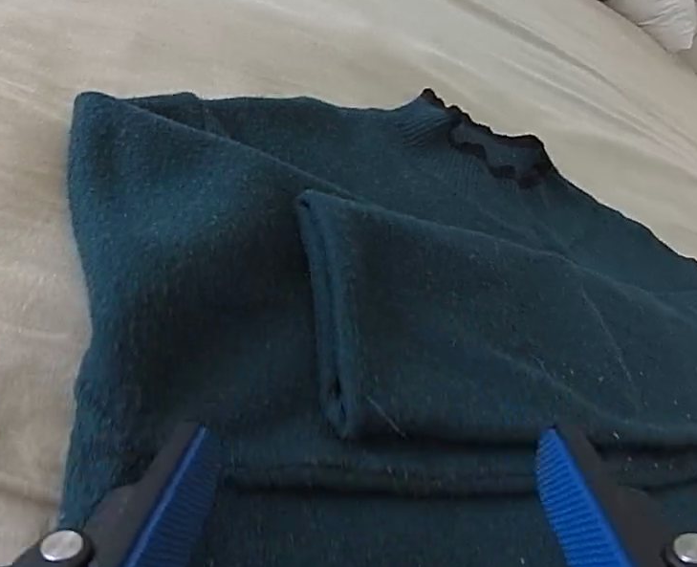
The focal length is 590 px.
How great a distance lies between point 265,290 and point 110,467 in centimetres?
8.6

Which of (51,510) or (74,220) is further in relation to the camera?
(74,220)

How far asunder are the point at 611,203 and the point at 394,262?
280mm

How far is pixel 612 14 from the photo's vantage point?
3.611 feet

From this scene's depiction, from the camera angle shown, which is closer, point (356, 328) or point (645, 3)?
point (356, 328)

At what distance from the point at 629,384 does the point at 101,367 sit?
0.251 m

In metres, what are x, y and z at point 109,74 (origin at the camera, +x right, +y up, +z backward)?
(-0.114, 0.098, -0.249)

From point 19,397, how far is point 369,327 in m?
0.124

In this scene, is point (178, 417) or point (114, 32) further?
point (114, 32)

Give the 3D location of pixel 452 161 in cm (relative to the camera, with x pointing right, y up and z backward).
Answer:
(6.0, 7.1, -33.1)

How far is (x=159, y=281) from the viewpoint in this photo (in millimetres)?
182

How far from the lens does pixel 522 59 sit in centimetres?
56.0

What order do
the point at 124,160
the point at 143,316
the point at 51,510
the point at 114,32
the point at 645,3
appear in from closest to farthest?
the point at 51,510
the point at 143,316
the point at 124,160
the point at 114,32
the point at 645,3

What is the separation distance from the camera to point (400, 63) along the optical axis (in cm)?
39.6

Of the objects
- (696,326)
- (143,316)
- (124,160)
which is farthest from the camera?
(696,326)

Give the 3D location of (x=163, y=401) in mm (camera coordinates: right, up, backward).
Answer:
(-53, -34, -160)

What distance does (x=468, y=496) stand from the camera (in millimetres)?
194

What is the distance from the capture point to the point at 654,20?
3.778ft

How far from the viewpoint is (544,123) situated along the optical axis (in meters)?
0.466

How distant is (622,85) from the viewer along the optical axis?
72.4cm

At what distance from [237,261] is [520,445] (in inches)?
5.10

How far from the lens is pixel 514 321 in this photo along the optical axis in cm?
26.3

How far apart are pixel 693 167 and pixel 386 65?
1.649ft
